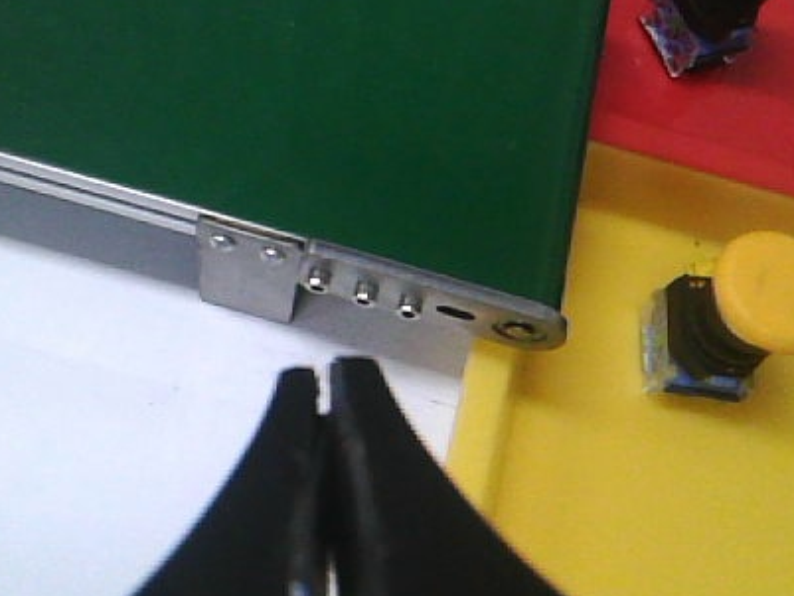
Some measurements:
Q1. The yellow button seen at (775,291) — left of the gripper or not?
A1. no

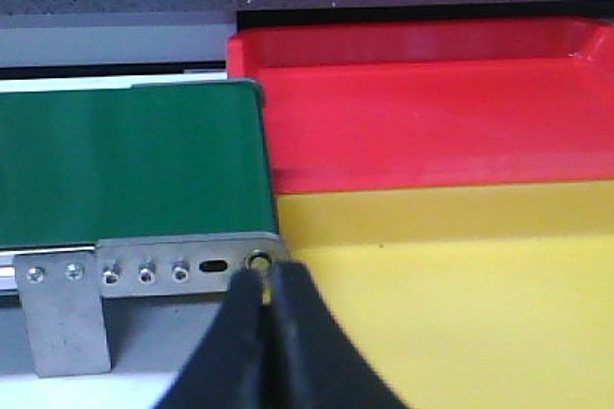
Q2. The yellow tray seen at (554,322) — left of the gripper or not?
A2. no

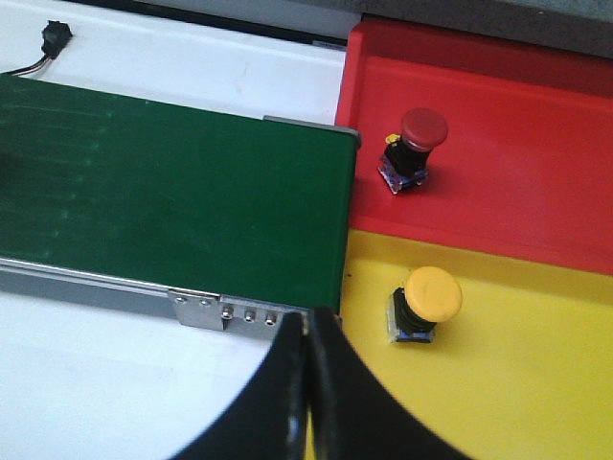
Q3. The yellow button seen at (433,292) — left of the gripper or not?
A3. no

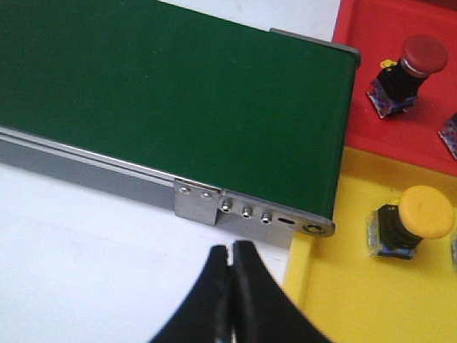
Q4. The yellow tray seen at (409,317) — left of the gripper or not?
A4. no

